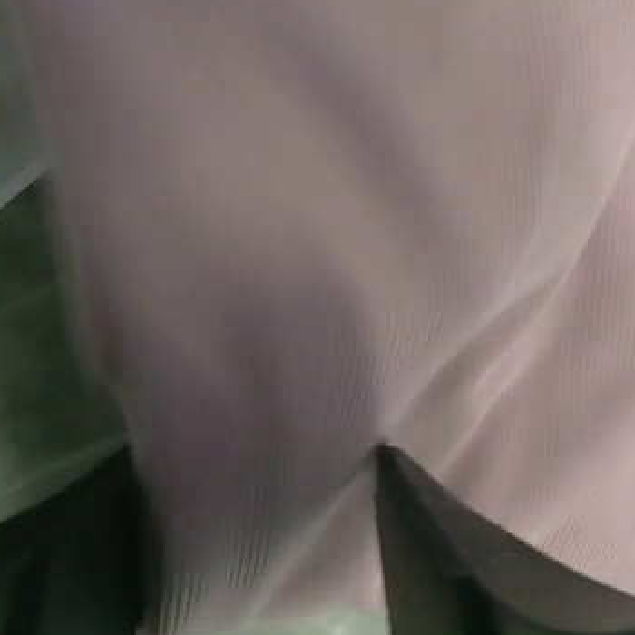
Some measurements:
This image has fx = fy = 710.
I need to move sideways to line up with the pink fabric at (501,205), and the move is 5 cm right.
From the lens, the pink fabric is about 16 cm away.
